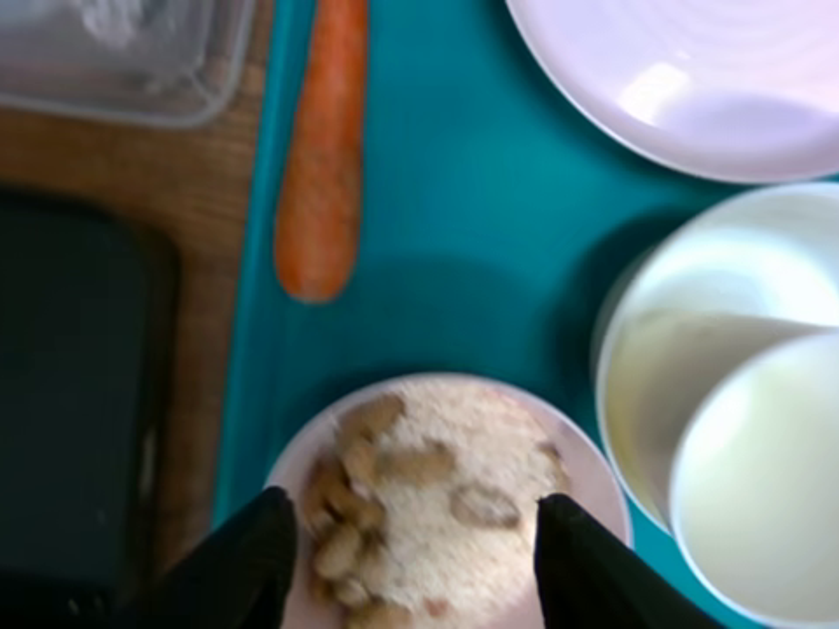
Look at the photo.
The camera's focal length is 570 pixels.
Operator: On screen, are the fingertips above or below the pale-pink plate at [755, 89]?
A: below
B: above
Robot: A
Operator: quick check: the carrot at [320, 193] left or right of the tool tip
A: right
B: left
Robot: B
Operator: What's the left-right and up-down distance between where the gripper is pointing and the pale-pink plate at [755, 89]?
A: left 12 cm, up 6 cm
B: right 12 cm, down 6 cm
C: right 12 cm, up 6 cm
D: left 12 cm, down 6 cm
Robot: C
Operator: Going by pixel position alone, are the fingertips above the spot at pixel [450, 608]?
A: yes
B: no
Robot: A
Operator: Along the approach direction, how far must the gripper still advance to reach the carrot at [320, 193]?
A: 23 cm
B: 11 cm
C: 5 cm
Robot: B
